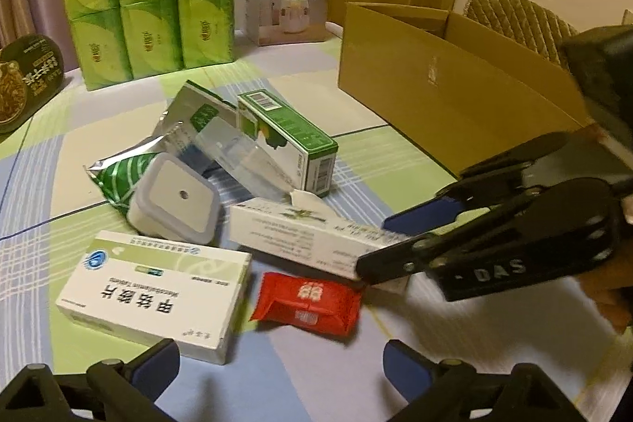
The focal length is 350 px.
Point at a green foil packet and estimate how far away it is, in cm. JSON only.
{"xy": [118, 178], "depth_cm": 24.5}
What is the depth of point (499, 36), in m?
0.342
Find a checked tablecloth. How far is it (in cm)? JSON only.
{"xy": [12, 223], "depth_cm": 26.8}
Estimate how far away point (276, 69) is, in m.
0.467
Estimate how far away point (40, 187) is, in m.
0.300
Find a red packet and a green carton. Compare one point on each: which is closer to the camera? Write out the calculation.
Red packet: pixel (307, 305), depth ~ 20.1 cm
Green carton: pixel (289, 141), depth ~ 25.6 cm
Compare the depths: 20.1 < 25.6
Closer: red packet
